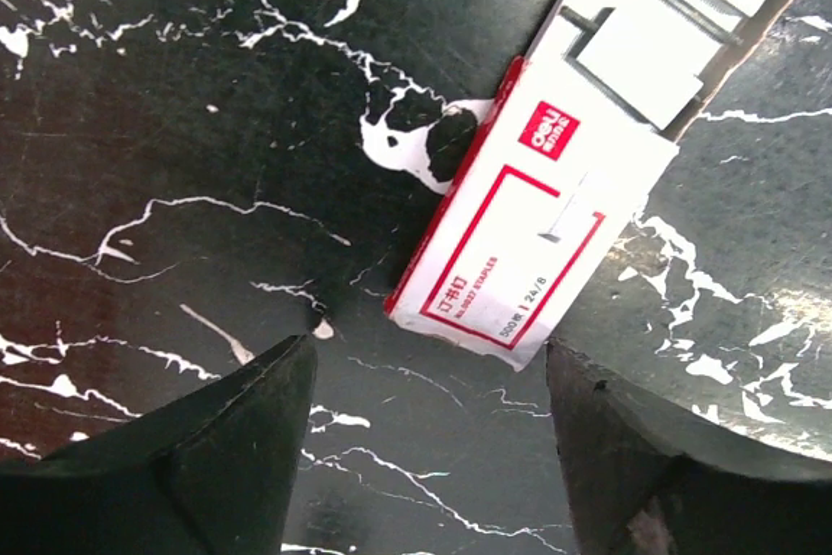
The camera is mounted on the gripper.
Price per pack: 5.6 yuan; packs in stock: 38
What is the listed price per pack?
The listed price is 5.6 yuan per pack.
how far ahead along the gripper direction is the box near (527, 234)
0.3 in.
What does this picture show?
A white and red Deli staples box, open at one end with staples showing, lies on a dark marbled surface in front of two black gripper fingers.
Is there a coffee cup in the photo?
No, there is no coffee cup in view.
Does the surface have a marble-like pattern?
Yes, it does.
